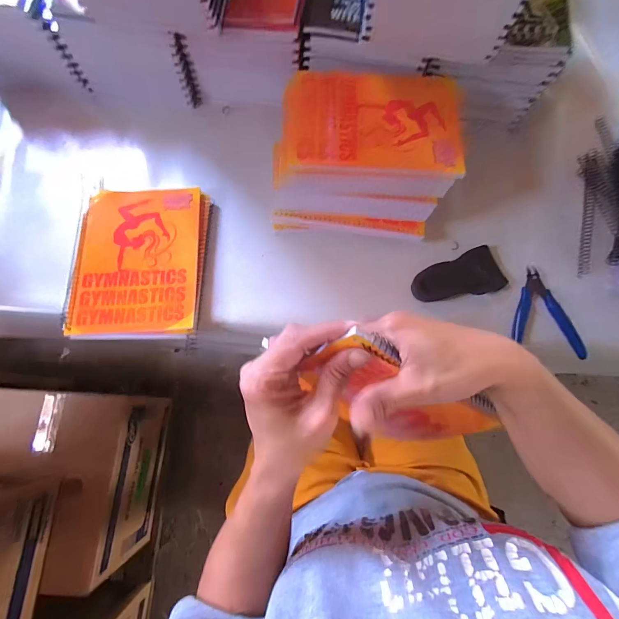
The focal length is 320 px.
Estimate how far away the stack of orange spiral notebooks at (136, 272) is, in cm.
41.4
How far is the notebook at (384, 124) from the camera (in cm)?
38.7
